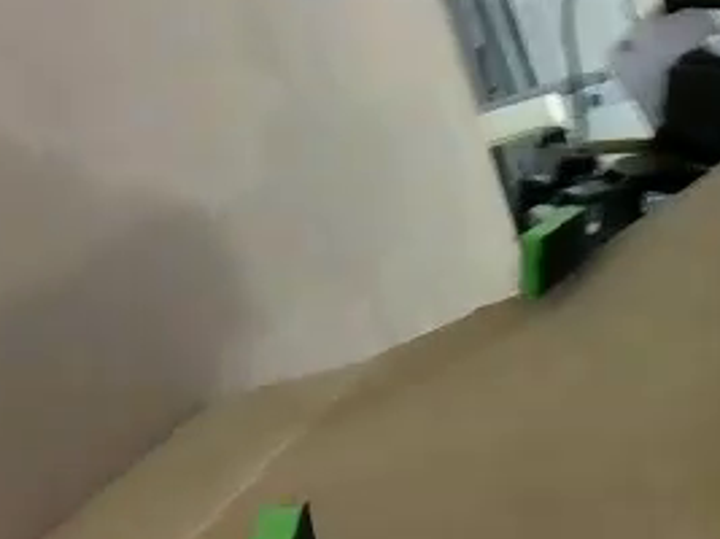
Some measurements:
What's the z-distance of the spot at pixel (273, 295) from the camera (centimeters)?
Around 48.6 cm.

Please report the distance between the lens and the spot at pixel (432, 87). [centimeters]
It's 76.0 cm away.

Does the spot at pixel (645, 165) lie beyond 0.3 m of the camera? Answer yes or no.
yes

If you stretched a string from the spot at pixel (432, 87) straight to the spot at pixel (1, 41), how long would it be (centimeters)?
About 45.6 cm.

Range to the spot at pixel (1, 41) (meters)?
Looks like 0.352 m.

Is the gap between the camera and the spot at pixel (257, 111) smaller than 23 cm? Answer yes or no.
no

